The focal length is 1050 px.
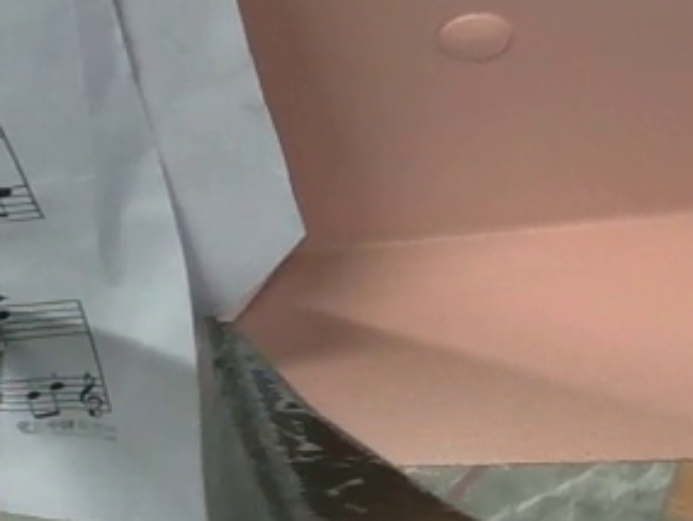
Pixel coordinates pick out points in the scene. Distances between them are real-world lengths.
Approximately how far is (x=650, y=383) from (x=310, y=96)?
6.2 cm

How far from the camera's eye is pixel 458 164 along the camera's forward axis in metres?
0.147

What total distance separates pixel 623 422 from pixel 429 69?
0.057 meters

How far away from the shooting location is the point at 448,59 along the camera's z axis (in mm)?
128

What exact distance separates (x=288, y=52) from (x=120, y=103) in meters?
0.021

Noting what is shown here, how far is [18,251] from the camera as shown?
0.132 m

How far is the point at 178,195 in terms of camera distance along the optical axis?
0.421 ft

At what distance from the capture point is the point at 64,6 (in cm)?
10.5

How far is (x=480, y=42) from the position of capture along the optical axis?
12.5cm

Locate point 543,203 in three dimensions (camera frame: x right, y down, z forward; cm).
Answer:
(2.7, -0.8, 15.6)

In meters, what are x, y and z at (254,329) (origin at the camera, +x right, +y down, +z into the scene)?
(-0.015, 0.011, 0.165)

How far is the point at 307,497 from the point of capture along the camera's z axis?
0.085 meters

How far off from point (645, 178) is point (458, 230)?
1.04 inches

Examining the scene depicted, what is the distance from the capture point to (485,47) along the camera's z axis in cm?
12.6

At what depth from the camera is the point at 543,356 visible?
158 mm

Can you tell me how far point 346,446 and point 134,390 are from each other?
5.7 centimetres

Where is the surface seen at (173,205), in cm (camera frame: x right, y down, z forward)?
(-2.2, -0.7, 12.9)

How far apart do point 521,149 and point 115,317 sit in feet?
0.192
